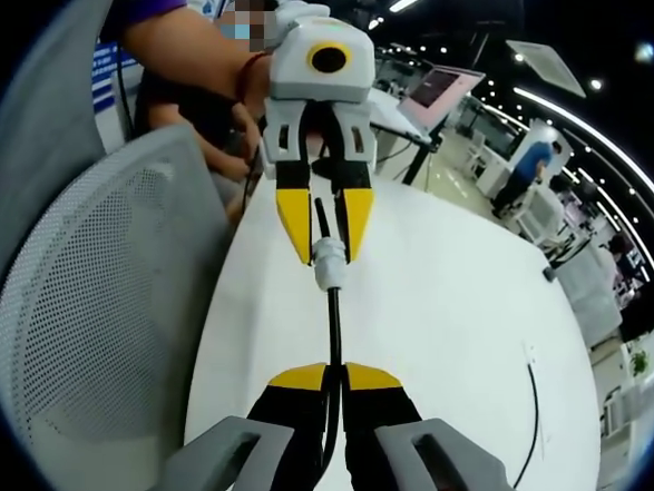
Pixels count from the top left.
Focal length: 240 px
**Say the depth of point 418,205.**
560 mm

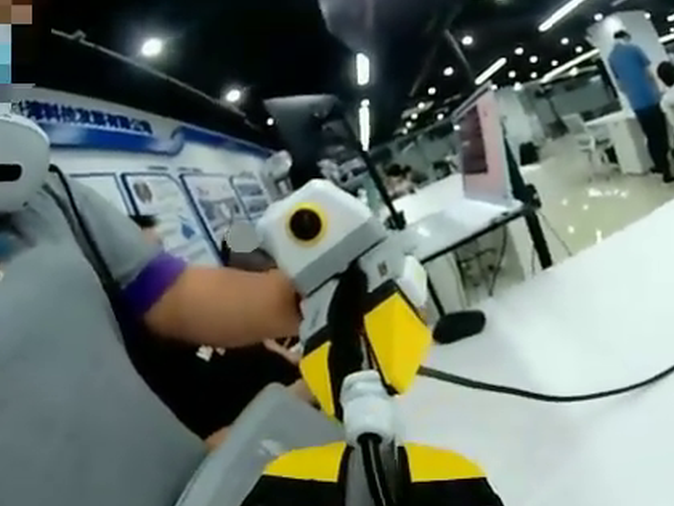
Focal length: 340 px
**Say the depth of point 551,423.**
275 mm

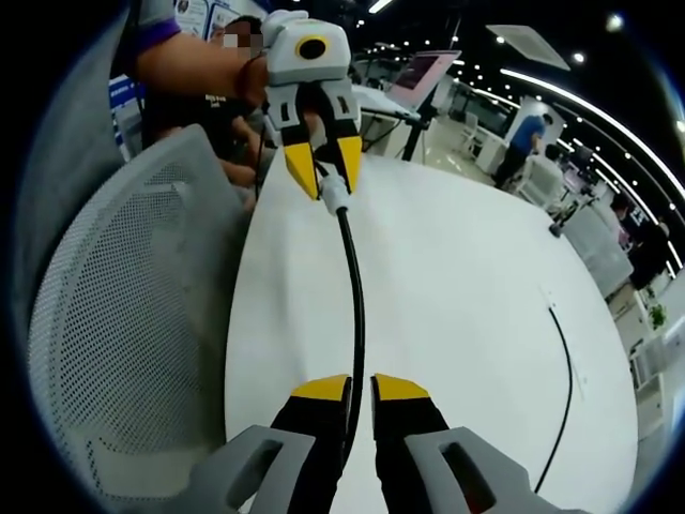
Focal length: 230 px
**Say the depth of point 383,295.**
286 mm

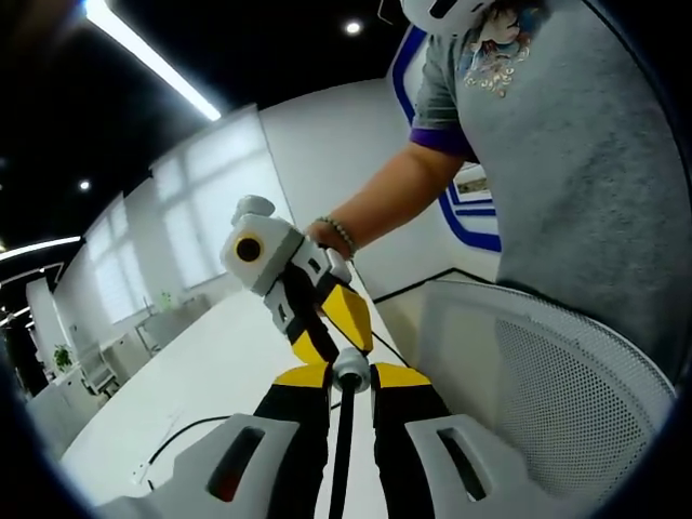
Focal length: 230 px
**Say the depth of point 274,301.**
216 mm

